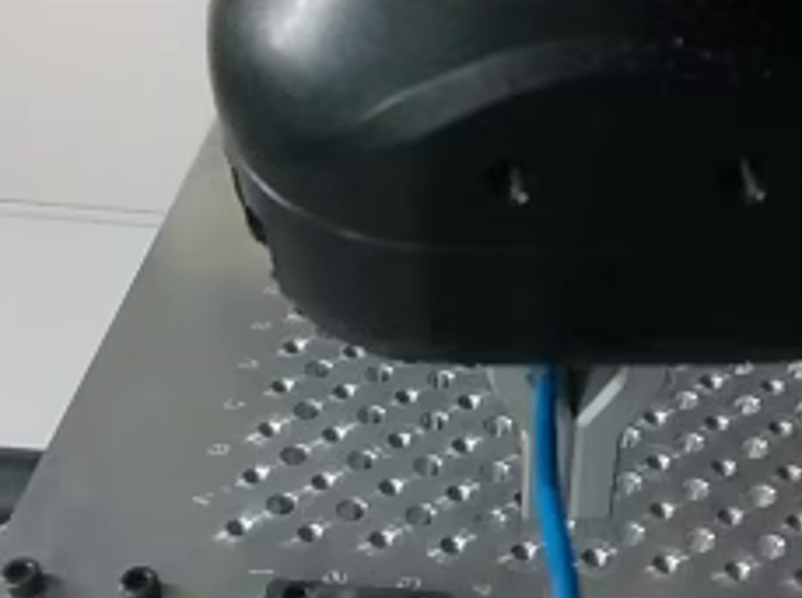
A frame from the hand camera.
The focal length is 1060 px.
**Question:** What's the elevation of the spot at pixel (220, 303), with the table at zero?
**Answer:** 0.000 metres

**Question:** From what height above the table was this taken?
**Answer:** 0.230 metres

